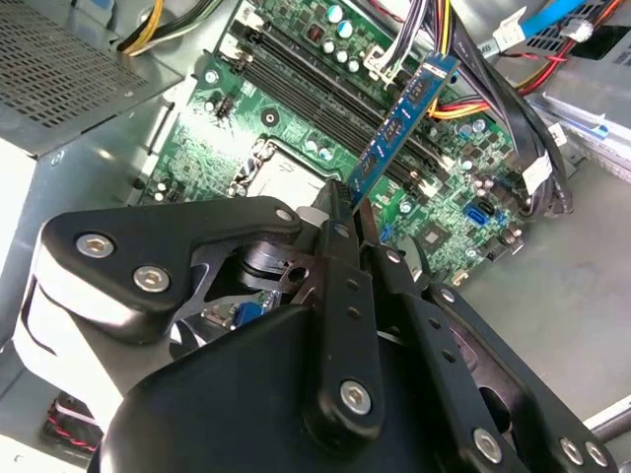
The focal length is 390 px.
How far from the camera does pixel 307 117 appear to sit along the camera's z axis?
24.7 cm

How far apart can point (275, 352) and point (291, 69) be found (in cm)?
19.8

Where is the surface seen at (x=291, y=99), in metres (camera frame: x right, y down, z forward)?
(-0.014, -0.084, 0.243)

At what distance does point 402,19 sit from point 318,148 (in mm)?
90

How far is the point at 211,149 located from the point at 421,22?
0.15 meters

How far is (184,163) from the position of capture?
272 millimetres

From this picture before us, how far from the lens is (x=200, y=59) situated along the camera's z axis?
0.24m

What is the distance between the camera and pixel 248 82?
0.24 m

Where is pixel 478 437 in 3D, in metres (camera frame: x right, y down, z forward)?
(0.029, 0.036, 0.068)

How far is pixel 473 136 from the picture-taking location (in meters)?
0.26

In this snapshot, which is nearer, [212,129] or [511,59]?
[511,59]

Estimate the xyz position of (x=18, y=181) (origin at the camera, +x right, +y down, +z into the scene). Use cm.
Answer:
(-9.6, -1.7, 12.6)

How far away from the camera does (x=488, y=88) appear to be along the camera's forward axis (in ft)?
0.62

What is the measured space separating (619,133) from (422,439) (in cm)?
13.5

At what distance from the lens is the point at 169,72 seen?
0.24 m

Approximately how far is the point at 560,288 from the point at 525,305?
25 millimetres

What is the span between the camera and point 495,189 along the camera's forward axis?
25.9cm

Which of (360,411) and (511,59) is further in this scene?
(511,59)

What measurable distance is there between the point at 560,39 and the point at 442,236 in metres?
0.15

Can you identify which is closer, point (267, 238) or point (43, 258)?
point (43, 258)

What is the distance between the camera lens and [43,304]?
7.3cm

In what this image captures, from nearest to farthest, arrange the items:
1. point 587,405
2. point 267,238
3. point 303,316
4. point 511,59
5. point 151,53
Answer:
point 303,316 → point 267,238 → point 587,405 → point 511,59 → point 151,53

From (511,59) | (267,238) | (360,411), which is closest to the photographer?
(360,411)
